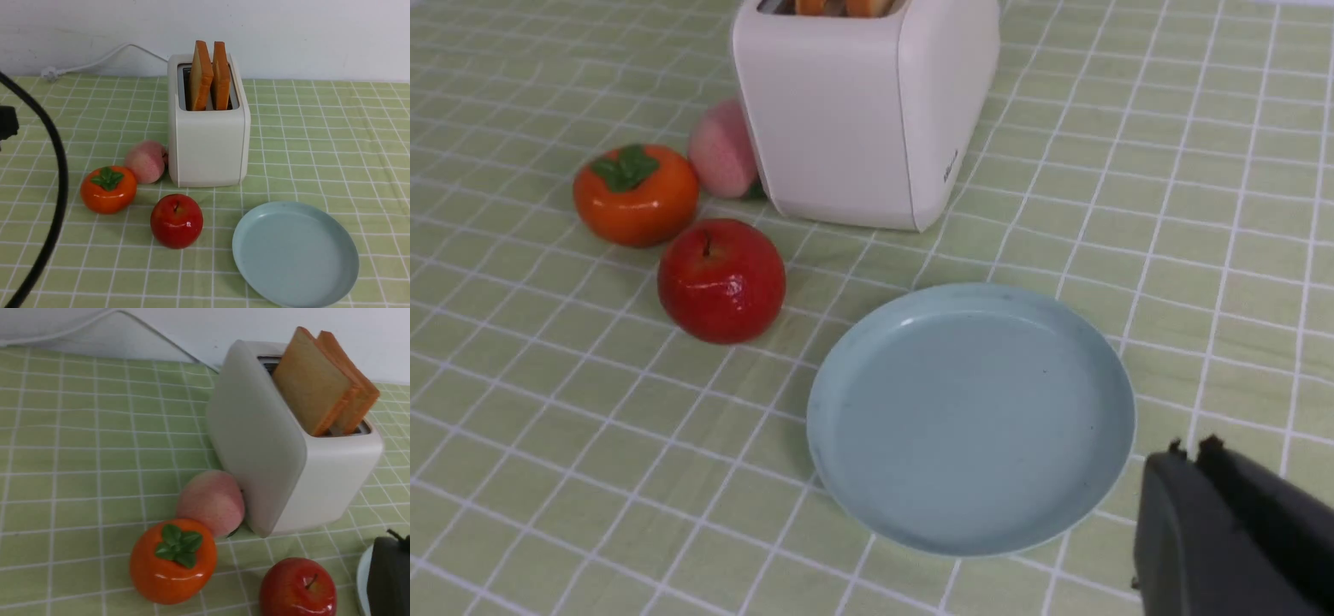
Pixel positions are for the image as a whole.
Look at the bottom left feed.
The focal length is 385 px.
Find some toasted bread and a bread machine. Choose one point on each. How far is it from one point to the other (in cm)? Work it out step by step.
Toasted bread: pixel (314, 400), depth ~ 40.2 cm
Bread machine: pixel (297, 478), depth ~ 38.3 cm
Gap in the image plane ~ 8.4 cm
Depth gap = 40.2 - 38.3 = 1.9 cm
Total distance = sqrt(gap in the image plane**2 + depth gap**2) = sqrt(8.4**2 + 1.9**2) = 8.6 cm
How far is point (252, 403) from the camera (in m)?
0.451
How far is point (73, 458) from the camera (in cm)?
48.7
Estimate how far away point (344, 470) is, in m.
0.393
